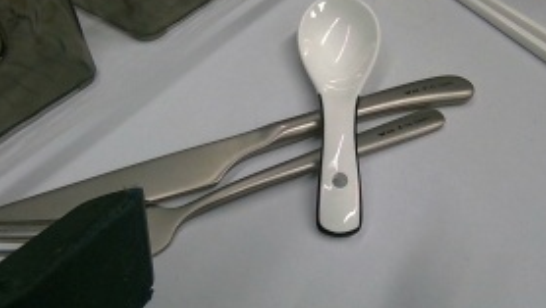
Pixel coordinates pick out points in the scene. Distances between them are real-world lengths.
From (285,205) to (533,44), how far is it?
184 mm

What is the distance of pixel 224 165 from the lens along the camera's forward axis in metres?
0.181

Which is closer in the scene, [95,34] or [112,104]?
[112,104]

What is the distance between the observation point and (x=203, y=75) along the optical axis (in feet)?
0.729

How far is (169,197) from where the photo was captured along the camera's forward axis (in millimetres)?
173

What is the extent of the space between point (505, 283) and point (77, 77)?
0.675 feet

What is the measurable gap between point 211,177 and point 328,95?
0.065 m

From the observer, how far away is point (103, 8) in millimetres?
240

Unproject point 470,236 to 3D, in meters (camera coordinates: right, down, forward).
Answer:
(0.079, 0.033, 0.162)

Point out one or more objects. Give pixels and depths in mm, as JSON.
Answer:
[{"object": "knife", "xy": [199, 161], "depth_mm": 183}, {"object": "fork", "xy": [228, 191], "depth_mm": 172}, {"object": "spoon", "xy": [338, 87], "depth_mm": 200}]

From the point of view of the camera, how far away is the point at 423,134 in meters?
0.195

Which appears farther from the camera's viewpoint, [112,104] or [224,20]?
[224,20]

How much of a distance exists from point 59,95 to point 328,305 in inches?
6.04

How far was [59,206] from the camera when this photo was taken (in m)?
0.169

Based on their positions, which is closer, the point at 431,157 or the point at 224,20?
the point at 431,157

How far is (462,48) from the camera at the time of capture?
0.240 metres

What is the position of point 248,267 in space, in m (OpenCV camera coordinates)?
(-0.009, 0.042, 0.155)

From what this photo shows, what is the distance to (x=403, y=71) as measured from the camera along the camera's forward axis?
22.6 cm
